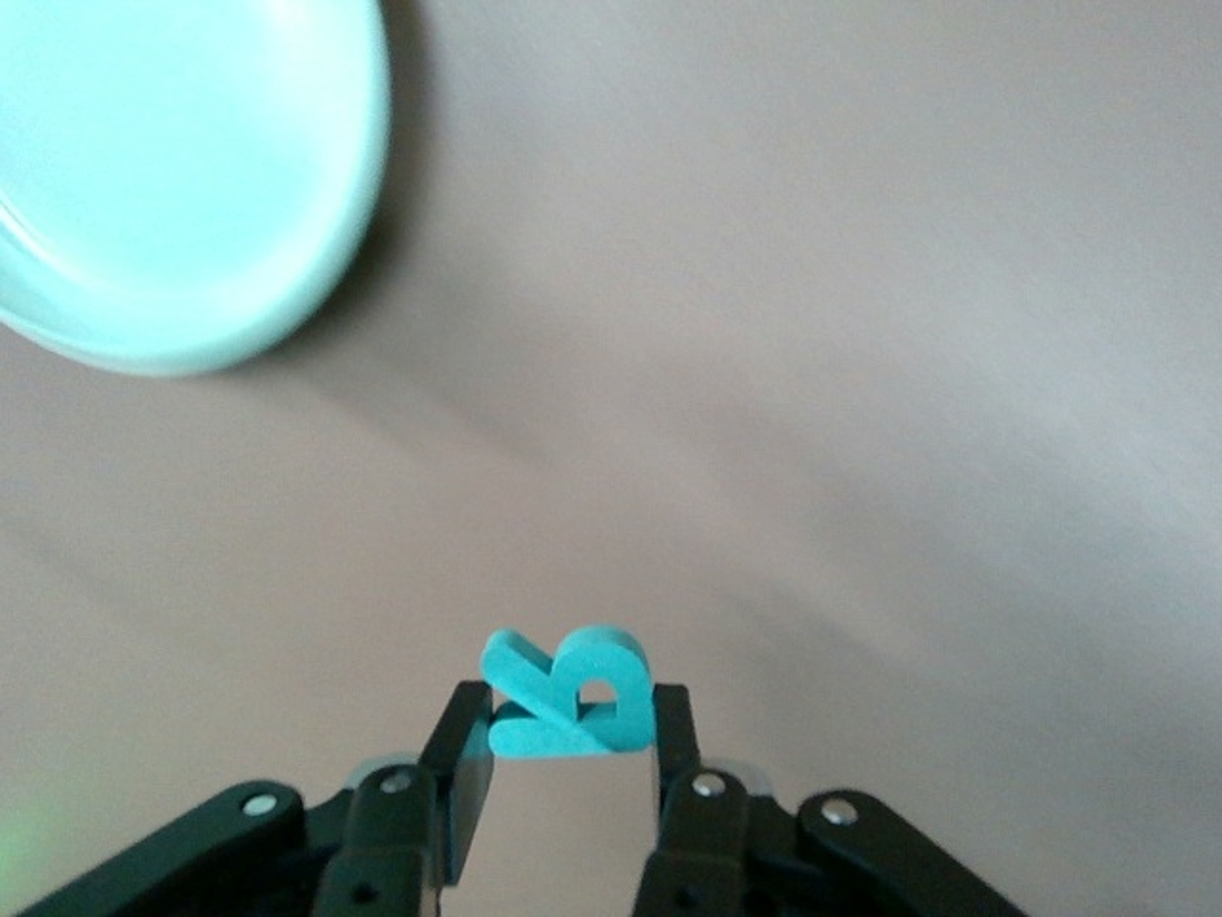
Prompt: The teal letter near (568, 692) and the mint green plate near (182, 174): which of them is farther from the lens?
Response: The mint green plate

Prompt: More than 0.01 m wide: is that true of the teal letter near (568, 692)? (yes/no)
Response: Yes

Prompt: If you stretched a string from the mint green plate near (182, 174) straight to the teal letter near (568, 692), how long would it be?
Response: 23.6 cm

